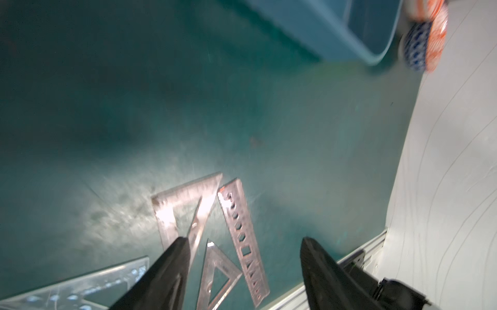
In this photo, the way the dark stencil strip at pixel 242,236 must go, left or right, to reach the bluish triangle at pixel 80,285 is left.
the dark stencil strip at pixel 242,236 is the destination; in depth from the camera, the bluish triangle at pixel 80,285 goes farther
